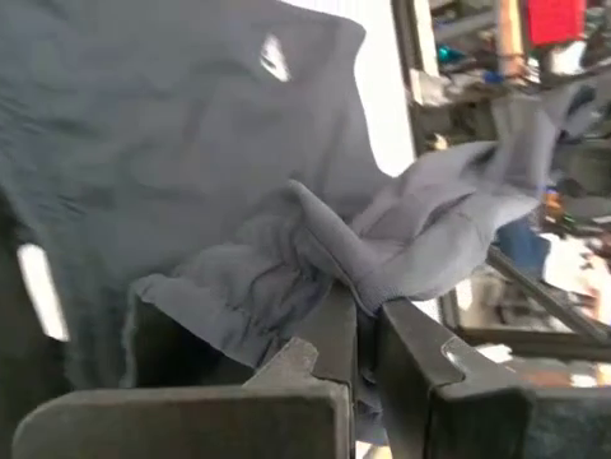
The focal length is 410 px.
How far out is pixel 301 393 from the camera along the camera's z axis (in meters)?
0.035

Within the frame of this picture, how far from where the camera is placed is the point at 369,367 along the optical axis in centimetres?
9.3

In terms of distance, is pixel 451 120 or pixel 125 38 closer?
pixel 125 38

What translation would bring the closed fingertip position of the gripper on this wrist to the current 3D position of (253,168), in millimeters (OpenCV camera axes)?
(-52, -64, 193)

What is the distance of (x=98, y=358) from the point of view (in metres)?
0.214

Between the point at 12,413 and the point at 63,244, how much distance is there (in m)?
0.082

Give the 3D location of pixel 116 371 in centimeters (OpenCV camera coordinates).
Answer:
(-9.8, 7.3, 21.6)

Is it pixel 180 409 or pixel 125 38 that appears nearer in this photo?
pixel 180 409

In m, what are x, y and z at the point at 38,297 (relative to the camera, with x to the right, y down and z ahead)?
(-0.135, 0.035, 0.213)

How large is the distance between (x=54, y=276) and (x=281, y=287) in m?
0.140

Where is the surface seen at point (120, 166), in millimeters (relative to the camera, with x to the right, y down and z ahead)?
(-104, -35, 237)

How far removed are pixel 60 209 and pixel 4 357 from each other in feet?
0.244

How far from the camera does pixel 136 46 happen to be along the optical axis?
0.255 meters

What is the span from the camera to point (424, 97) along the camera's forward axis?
65.4 centimetres

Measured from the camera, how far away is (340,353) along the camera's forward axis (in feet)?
0.222

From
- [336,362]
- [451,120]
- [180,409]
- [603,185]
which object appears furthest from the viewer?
[451,120]

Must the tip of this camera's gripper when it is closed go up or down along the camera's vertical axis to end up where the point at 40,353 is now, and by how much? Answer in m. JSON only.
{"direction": "down", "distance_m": 0.042}

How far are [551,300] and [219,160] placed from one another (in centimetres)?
54.8

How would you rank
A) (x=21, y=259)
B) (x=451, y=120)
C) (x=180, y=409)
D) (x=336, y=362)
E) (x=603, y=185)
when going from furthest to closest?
(x=451, y=120), (x=603, y=185), (x=21, y=259), (x=336, y=362), (x=180, y=409)

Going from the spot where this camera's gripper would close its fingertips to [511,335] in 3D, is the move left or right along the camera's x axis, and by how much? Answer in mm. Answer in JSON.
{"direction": "right", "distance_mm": 326}

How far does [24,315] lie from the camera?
207mm

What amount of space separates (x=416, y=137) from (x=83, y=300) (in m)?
0.549

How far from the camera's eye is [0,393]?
0.196 metres

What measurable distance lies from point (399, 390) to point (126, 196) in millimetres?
206

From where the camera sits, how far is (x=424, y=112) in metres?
0.631

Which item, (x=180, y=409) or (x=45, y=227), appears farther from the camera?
(x=45, y=227)

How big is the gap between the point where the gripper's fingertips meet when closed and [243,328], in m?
0.049
